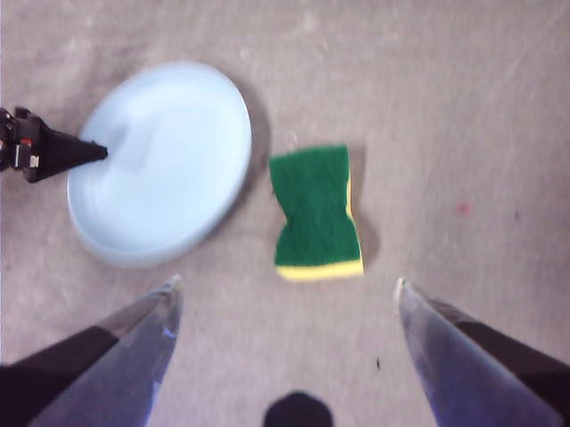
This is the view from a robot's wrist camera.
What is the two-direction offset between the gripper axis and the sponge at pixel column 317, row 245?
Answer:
0.8 in to the right, 2.4 in down
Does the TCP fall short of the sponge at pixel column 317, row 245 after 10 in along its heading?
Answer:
no
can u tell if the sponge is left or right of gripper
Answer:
right
